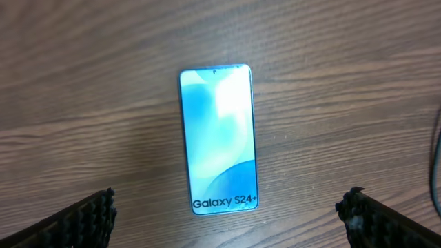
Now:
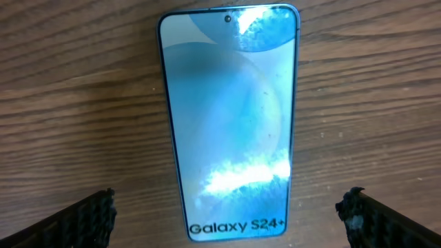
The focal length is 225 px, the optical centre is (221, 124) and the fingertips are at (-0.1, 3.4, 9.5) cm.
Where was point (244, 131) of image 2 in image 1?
[226, 134]
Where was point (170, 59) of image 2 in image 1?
[185, 93]
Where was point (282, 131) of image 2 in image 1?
[248, 135]
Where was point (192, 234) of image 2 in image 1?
[195, 208]
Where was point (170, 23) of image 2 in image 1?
[185, 74]
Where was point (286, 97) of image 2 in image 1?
[249, 115]
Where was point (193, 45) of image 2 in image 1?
[197, 85]
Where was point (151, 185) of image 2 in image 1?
[169, 172]
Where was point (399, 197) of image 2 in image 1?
[333, 181]
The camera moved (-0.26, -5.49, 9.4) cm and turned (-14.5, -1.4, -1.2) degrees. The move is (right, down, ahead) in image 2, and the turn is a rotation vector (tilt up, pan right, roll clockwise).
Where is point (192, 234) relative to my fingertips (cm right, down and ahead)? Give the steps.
Same point in image 1: (195, 208)
Lens distortion: small
Without the rotation = (195, 208) rotated by (14.5, 1.4, 1.2) degrees = (201, 147)
Parallax in y = 147 - 234 = -87 px
Pixels from centre = 147 - 124 = 23 px
Depth = (focal length * move down - pixels from centre * move ahead) / parallax = (225 * (-5.49) - 23 * 9.4) / (-87) = (-1235.25 - 216.2) / (-87) = -1451.45 / (-87) = 16.7 cm
Right of the camera = (x - centre x) * depth / focal length = (192 - 221) * 16.7 / 225 = -2.2 cm
Down from the camera = (y - centre y) * depth / focal length = (234 - 124) * 16.7 / 225 = 8.2 cm
Offset = (right, down, depth) - fingertips = (-2.2, 8.2, 16.7) - (-0.1, 3.4, 9.5) = (-2.1, 4.8, 7.2) cm
Would the fingertips close on that exact spot? no
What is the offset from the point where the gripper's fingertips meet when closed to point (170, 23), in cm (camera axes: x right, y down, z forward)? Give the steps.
Same point in image 1: (185, 74)
Lens distortion: small, but the shift is too small to rely on once the turn is undone
Estimated depth ≈ 11.5 cm
Right of the camera = (x - centre x) * depth / focal length = (170 - 221) * 11.5 / 225 = -2.6 cm
Down from the camera = (y - centre y) * depth / focal length = (23 - 124) * 11.5 / 225 = -5.2 cm
Offset = (right, down, depth) - fingertips = (-2.6, -5.2, 11.5) - (-0.1, 3.4, 9.5) = (-2.5, -8.6, 2.0) cm
Would the fingertips close on that exact spot? no
